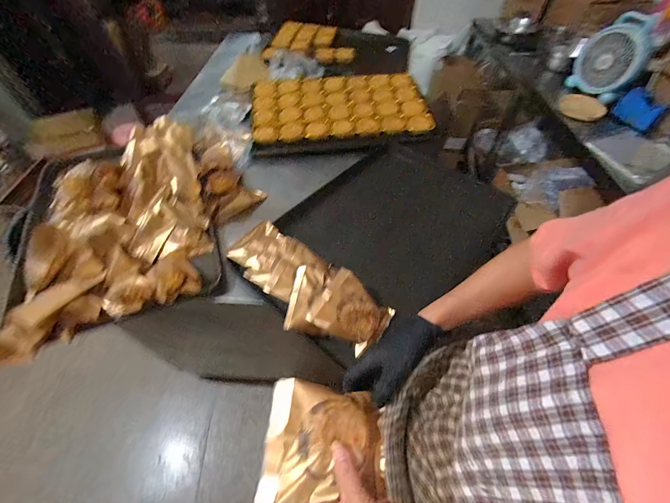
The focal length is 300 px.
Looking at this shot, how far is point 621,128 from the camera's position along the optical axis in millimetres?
1056

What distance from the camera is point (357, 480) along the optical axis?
30.9 centimetres

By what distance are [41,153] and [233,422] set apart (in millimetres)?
1963

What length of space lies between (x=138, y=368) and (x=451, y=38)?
2399mm

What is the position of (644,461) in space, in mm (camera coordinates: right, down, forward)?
(158, 107, 155)

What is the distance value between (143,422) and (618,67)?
2284 mm

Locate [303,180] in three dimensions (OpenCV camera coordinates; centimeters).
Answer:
(-8.9, -20.3, 86.6)

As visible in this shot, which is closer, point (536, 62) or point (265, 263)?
point (265, 263)

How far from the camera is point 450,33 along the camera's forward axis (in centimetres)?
174.2

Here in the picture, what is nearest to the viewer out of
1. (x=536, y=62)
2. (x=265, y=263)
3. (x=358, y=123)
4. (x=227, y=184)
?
(x=265, y=263)

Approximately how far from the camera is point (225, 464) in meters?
1.112

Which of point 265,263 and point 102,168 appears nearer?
point 265,263

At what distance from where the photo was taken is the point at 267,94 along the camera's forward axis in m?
1.118

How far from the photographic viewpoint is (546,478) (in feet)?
0.652

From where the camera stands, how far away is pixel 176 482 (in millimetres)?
1084

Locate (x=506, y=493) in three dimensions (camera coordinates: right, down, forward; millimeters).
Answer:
(125, 176, 222)

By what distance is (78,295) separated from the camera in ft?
1.876

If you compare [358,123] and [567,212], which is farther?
[567,212]

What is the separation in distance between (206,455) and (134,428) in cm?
36.3

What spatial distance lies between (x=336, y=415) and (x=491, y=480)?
0.521 ft

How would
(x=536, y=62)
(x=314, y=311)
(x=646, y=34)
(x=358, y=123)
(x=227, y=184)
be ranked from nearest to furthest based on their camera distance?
(x=314, y=311), (x=227, y=184), (x=358, y=123), (x=646, y=34), (x=536, y=62)

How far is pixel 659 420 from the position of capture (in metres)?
0.157

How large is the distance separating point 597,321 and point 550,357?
0.038 meters
